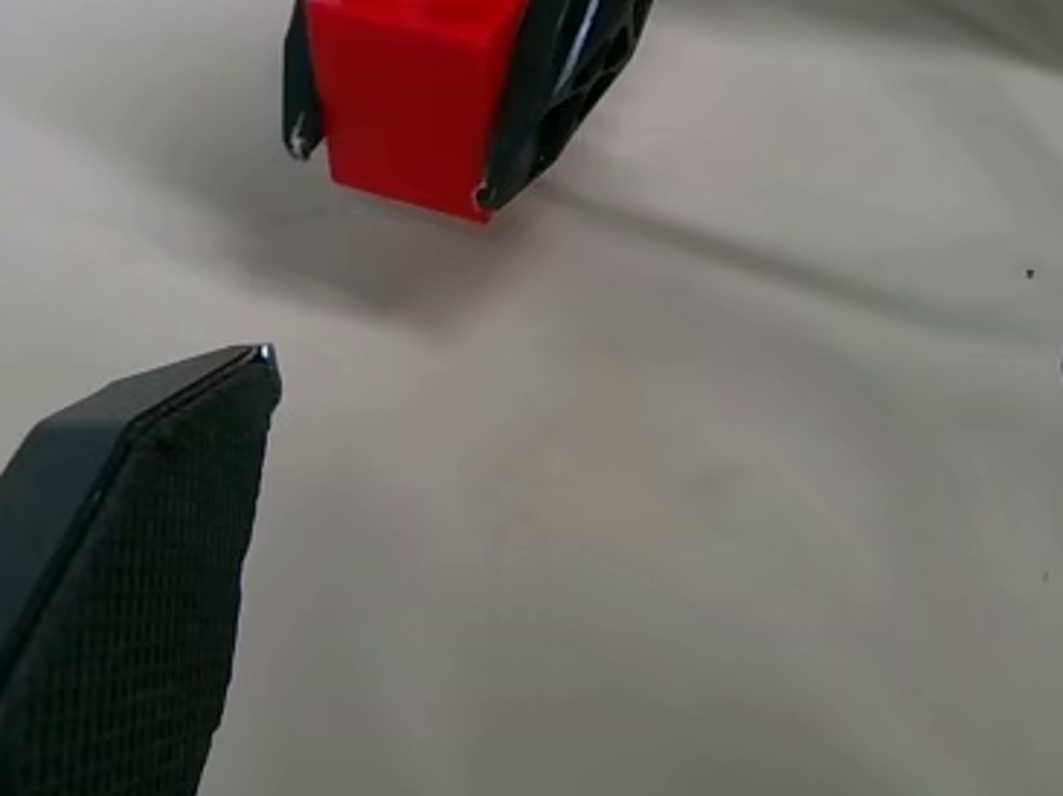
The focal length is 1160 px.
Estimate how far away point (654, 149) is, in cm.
25.9
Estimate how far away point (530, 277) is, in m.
0.224
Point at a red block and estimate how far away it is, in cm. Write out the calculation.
Location: (416, 13)
Endpoints: (308, 33), (504, 76)
Size in the image = √((504 - 308)² + (76 - 33)²) = 201 px
Real size ≈ 3.4 cm
Distance = focal length × real size / size in the image = 1160 × 3.4 / 201 = 19.6 cm
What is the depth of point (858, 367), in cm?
20.9
